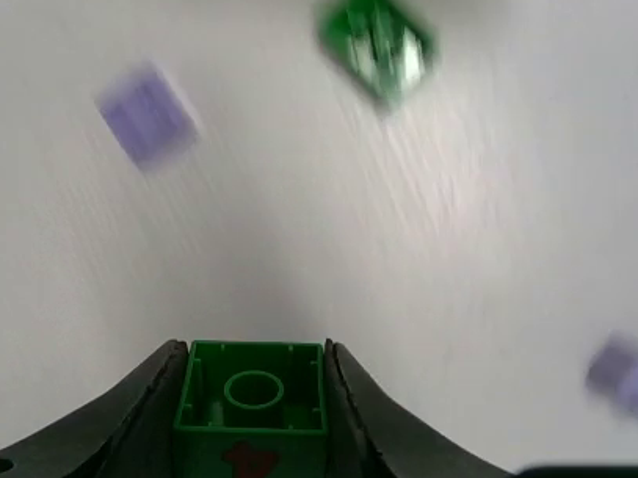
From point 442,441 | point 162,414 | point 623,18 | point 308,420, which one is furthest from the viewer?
point 623,18

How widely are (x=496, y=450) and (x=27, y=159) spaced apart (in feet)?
0.94

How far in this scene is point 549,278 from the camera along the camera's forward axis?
1.018 ft

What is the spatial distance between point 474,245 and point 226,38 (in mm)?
160

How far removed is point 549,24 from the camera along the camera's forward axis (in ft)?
1.00

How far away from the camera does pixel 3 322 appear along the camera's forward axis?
0.32 meters

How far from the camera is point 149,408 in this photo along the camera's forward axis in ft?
0.32

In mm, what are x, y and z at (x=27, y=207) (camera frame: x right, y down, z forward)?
(-154, -17, 316)

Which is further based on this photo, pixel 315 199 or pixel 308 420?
pixel 315 199

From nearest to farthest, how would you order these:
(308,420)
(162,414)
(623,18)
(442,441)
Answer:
(442,441) → (162,414) → (308,420) → (623,18)

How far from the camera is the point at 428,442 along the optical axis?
0.09 meters

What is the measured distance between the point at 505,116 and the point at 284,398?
218 millimetres

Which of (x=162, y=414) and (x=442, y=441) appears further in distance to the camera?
(x=162, y=414)

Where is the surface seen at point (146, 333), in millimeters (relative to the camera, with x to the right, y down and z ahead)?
(-91, 50, 317)

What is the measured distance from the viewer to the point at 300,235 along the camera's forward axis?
1.027ft

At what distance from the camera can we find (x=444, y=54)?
30.8 cm

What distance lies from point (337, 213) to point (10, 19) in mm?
196

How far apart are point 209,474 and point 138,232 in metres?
0.21

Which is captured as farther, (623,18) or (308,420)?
(623,18)

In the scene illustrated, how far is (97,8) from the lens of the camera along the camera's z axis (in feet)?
1.02

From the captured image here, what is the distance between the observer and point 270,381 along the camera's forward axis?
0.13 metres

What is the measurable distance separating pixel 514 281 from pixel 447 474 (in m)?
0.25

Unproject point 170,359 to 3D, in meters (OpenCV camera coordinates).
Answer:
(-0.031, 0.025, 0.125)
